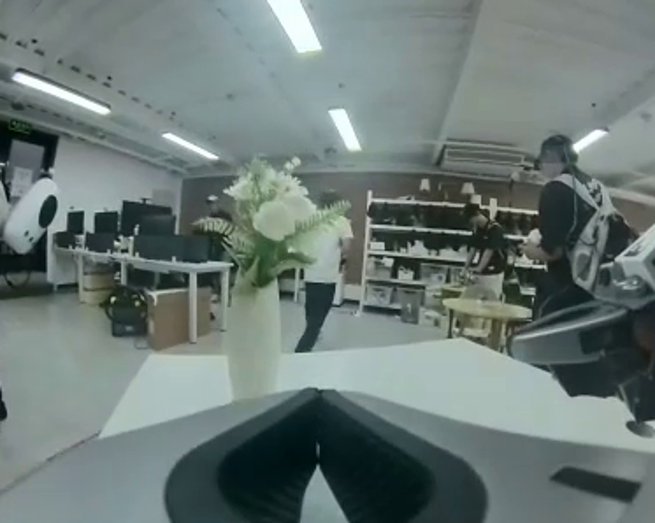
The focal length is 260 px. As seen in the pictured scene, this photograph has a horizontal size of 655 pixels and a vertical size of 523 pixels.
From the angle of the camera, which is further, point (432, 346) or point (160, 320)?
point (160, 320)

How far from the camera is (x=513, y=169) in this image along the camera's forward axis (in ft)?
12.80

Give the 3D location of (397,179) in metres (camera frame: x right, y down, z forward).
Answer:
(1.268, -1.468, 4.600)

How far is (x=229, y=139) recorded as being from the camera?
171.45 inches

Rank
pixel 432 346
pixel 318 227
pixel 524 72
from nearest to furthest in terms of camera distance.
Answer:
pixel 318 227, pixel 432 346, pixel 524 72

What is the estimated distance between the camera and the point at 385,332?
3378mm

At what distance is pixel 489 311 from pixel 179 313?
2454 mm

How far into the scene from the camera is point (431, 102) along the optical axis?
9.504ft

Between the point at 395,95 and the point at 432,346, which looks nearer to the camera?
the point at 432,346

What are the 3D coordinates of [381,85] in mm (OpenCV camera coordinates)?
(630, -1997, 2665)

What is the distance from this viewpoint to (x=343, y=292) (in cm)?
473.2

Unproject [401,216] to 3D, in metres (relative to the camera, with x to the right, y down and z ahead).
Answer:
(1.217, -0.739, 4.277)

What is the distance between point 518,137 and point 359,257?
320.3cm

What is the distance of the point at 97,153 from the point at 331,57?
4267mm

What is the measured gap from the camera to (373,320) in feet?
12.94

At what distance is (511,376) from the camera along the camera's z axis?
1.587 feet

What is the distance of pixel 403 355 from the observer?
1.961 ft

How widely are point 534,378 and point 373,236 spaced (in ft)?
13.42

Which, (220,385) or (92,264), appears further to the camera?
(92,264)

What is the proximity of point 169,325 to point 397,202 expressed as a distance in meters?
3.69

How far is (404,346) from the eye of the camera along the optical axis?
2.145 ft

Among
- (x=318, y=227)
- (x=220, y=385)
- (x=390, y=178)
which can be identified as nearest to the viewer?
(x=318, y=227)

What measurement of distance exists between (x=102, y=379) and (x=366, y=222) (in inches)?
167.51
